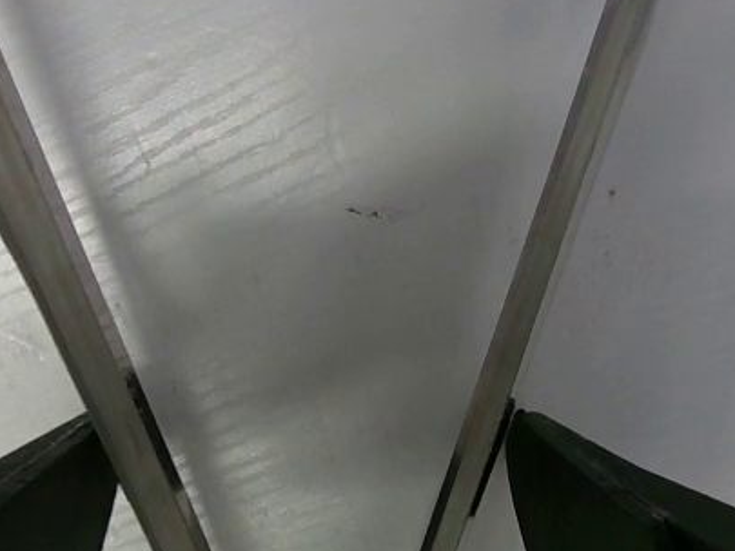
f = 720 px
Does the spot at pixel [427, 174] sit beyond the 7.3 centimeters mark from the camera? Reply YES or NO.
YES
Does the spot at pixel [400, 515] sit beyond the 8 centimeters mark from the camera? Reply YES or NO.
YES
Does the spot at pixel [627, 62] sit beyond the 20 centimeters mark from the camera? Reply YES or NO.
NO
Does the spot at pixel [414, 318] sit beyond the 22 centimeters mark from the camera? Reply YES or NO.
NO
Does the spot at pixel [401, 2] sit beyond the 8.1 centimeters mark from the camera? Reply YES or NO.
YES
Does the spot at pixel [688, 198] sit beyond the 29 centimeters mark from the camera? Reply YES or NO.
NO
